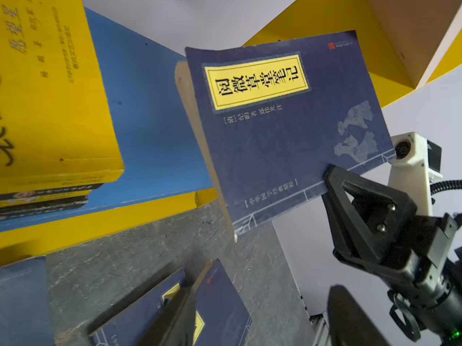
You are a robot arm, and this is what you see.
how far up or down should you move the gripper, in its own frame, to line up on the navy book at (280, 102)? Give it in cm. Up by 4 cm
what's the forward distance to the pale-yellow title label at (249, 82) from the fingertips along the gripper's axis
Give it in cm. 12 cm
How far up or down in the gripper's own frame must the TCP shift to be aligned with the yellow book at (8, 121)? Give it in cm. Up by 5 cm
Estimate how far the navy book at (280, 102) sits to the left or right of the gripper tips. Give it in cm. Right by 2 cm
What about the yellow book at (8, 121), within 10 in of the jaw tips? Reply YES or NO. YES
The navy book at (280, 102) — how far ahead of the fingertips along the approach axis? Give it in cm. 12 cm
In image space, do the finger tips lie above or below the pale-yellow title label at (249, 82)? Below
